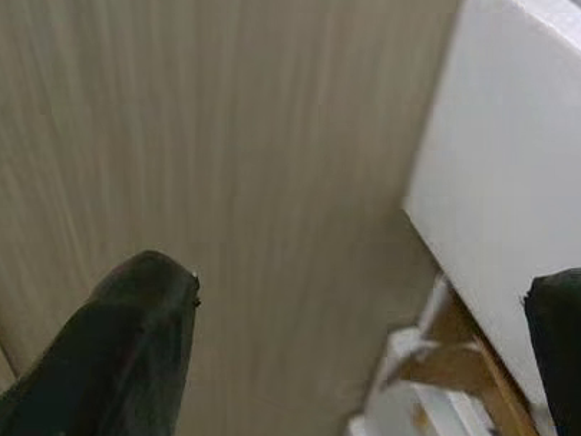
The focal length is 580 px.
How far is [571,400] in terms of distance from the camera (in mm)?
84

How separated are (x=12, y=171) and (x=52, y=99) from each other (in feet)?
0.128

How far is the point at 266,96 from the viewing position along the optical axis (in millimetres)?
280

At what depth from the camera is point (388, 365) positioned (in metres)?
0.466

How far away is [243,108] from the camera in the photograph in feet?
0.921

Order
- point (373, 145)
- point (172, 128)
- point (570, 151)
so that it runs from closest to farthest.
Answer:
1. point (570, 151)
2. point (172, 128)
3. point (373, 145)

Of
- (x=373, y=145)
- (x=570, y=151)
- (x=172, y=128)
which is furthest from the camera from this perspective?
(x=373, y=145)

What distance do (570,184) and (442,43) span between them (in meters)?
0.099

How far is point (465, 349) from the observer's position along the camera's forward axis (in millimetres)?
370

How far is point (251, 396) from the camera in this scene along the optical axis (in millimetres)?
461

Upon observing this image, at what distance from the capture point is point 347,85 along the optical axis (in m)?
0.291

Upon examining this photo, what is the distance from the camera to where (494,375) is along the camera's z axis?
0.358 metres

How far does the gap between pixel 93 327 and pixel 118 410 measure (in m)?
0.012

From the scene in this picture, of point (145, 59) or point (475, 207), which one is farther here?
point (475, 207)

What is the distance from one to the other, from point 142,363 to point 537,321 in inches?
2.58

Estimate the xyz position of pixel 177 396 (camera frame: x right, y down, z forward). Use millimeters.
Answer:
(-18, 28, 92)

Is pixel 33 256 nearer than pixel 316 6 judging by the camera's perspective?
No

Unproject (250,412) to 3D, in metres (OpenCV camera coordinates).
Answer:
(-0.033, 0.160, 0.477)

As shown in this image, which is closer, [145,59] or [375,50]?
[145,59]

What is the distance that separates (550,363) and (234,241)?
256 mm

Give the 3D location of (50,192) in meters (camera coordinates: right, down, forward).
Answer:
(-0.108, -0.011, 0.274)

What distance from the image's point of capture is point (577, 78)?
22.7 cm

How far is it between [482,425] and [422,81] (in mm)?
226
